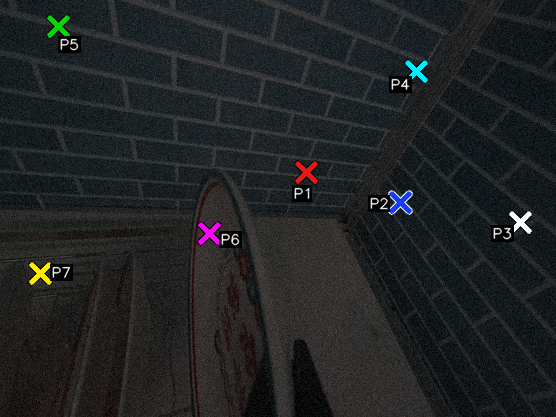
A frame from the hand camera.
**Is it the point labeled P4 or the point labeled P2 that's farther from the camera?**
The point labeled P2

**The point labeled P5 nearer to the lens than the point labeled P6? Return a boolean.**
False

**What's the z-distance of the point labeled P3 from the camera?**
12.5 inches

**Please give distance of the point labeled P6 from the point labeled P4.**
18.2 inches

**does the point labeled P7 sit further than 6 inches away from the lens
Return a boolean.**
True

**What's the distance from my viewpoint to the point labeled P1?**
20.4 inches

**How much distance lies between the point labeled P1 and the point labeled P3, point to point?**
13.8 inches

